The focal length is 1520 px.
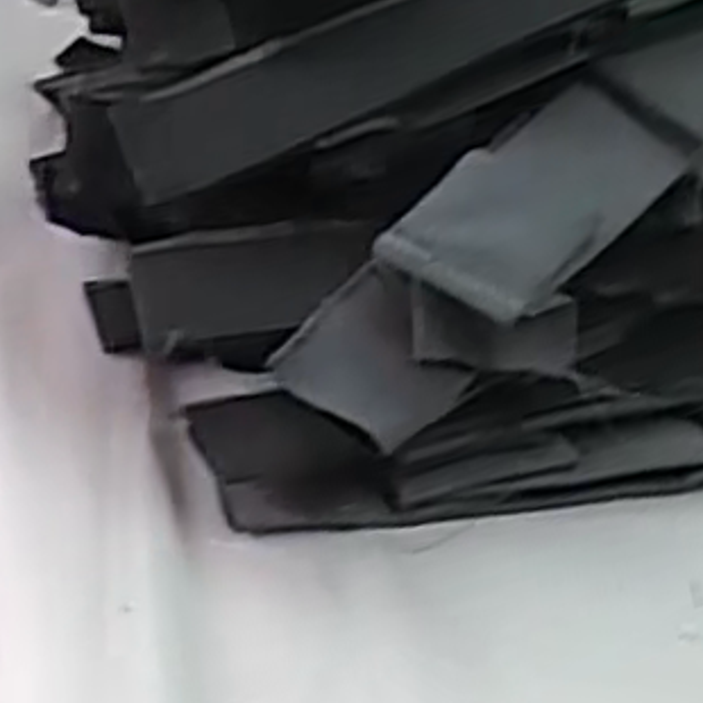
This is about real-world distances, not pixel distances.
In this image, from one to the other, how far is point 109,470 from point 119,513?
0.068ft

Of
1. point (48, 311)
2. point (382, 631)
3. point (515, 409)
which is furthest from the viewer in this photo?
point (48, 311)

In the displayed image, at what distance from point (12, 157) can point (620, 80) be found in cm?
25.1

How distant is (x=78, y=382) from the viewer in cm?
48.5

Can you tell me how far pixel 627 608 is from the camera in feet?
1.372

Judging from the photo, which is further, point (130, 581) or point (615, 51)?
point (615, 51)

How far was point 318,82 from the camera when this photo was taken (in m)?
0.476

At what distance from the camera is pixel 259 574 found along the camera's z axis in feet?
1.383

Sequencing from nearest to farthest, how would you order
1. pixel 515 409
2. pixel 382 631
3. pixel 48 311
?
pixel 382 631 < pixel 515 409 < pixel 48 311

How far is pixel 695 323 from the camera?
49.6cm

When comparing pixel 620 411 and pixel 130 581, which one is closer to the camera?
pixel 130 581

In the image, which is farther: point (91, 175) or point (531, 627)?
point (91, 175)

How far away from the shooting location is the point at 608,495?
45.8 centimetres

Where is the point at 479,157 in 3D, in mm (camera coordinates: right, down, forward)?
(38, -58, 460)

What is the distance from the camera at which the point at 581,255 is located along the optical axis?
43.6 centimetres

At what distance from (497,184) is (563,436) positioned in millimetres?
77

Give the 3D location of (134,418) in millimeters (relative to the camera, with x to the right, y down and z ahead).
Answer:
(-68, 21, 472)

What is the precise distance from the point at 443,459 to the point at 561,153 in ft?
0.328

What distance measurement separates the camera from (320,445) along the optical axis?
0.438m

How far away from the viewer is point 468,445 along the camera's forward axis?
448 mm

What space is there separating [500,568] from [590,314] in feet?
0.289

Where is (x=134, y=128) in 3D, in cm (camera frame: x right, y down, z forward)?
(-6.6, -6.8, 45.9)

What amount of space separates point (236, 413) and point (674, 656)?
0.146 metres
